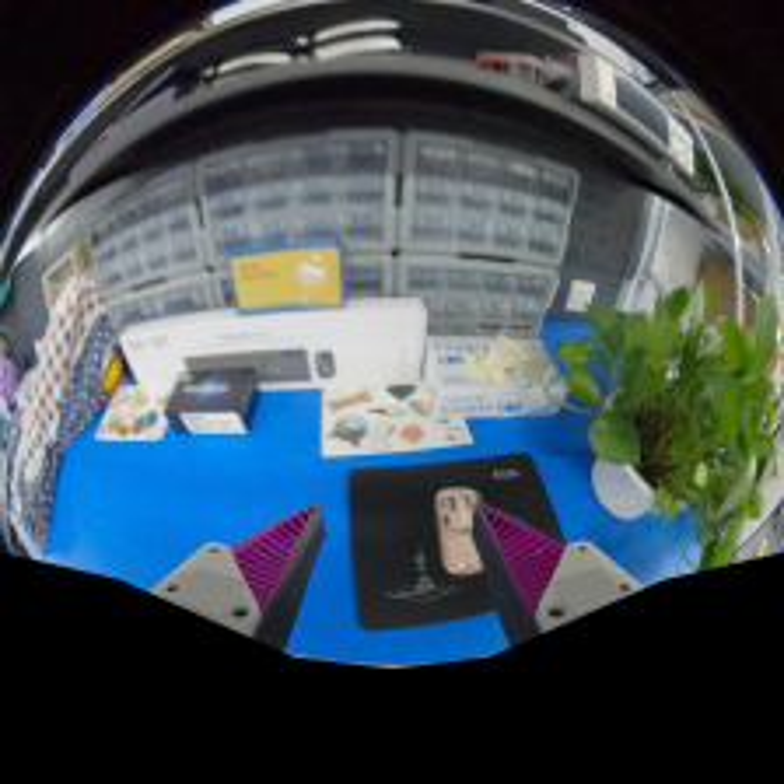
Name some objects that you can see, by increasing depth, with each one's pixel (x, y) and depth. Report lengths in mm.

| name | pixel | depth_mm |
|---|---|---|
| black mouse pad | [400, 579] | 284 |
| beige toy car | [453, 509] | 331 |
| clear plastic drawer cabinet | [341, 183] | 335 |
| yellow and blue box | [271, 274] | 351 |
| clear plastic drawer cabinet | [460, 194] | 354 |
| small black box | [222, 400] | 395 |
| clear plastic drawer cabinet | [183, 295] | 407 |
| white keyboard box | [369, 341] | 439 |
| sticker sheet | [383, 418] | 452 |
| clear plastic drawer cabinet | [460, 299] | 482 |

